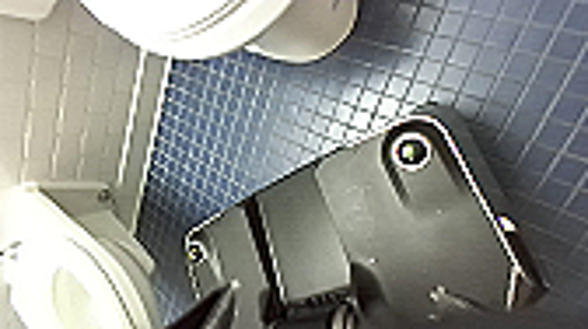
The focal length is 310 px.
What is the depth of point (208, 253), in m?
0.729
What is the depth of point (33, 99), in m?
0.853
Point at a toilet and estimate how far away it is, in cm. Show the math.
Location: (292, 29)
Endpoints: (117, 31), (348, 31)
Apparent size = 348 − 117 = 231 px
Real size ≈ 51.6 cm
Depth = focal length × real size ÷ apparent size = 310 × 51.6 ÷ 231 = 69.2 cm
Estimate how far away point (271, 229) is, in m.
0.670
